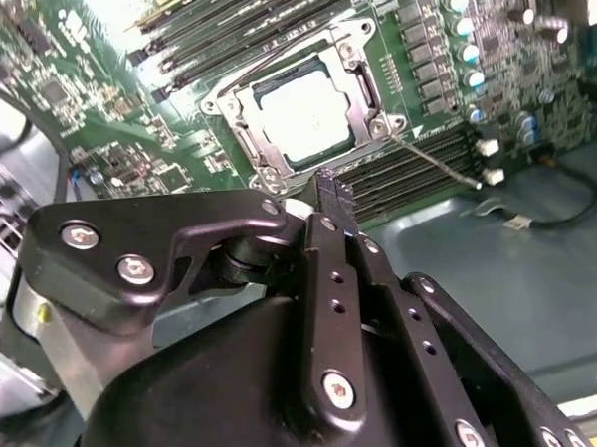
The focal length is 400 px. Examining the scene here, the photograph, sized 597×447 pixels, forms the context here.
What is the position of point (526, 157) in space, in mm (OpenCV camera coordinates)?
(142, -41, 245)

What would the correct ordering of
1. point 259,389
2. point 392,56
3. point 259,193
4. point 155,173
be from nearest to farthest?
1. point 259,389
2. point 259,193
3. point 392,56
4. point 155,173

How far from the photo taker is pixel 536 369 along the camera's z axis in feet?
0.517

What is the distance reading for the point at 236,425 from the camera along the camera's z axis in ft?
0.188

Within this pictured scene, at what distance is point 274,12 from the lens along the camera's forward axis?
0.642 ft

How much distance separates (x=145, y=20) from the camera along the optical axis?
0.198 metres

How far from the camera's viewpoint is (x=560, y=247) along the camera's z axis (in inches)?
7.72

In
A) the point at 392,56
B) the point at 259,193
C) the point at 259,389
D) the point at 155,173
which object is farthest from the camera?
the point at 155,173

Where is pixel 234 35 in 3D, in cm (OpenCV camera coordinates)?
(-3.3, -9.7, 20.1)

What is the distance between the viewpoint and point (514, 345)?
169 millimetres

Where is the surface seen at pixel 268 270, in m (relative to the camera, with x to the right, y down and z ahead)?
(-0.009, 0.013, 0.112)

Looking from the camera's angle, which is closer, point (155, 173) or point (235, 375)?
point (235, 375)

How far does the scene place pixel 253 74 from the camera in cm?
21.1

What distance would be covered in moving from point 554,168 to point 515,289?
9.1 centimetres

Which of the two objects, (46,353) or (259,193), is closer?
(46,353)

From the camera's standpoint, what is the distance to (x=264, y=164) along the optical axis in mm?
238

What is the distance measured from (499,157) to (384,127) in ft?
0.228

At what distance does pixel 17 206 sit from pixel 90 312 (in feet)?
0.810

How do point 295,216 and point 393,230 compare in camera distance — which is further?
point 393,230

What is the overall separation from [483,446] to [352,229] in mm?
74

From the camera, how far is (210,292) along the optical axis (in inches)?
4.09

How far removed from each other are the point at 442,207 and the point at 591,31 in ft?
0.391

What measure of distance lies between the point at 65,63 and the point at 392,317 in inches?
8.55
